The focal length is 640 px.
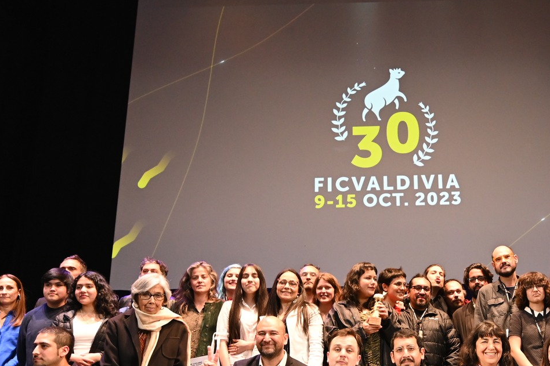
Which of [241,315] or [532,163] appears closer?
[241,315]

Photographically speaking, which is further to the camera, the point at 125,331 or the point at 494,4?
the point at 494,4

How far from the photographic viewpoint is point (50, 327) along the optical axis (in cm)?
397

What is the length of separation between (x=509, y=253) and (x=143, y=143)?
410cm

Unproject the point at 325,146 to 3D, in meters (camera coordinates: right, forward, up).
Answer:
(0.54, 6.70, 0.37)

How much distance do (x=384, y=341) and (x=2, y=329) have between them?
2.79m

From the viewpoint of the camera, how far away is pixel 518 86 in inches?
261

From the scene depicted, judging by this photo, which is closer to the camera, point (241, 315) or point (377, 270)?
point (241, 315)

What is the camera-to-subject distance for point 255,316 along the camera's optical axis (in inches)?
175

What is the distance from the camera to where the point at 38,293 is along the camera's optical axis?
24.8 ft

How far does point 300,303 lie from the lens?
4450mm

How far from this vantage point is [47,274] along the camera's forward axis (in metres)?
4.80

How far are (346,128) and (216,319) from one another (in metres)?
2.95

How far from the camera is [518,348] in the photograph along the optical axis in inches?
152

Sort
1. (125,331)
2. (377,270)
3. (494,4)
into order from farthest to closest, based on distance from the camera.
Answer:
(494,4)
(377,270)
(125,331)

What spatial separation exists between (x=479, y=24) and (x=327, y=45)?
5.51 ft

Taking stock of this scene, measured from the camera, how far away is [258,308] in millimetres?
4468

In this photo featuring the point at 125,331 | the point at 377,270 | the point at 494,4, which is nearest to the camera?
the point at 125,331

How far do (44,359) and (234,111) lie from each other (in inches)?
152

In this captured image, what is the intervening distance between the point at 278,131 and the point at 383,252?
5.66 feet

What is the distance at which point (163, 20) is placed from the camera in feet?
25.4

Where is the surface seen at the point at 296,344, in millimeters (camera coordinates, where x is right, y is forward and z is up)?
(144, 4276, -1087)

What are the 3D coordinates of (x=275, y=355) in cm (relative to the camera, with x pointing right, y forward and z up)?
(0, 371, -101)
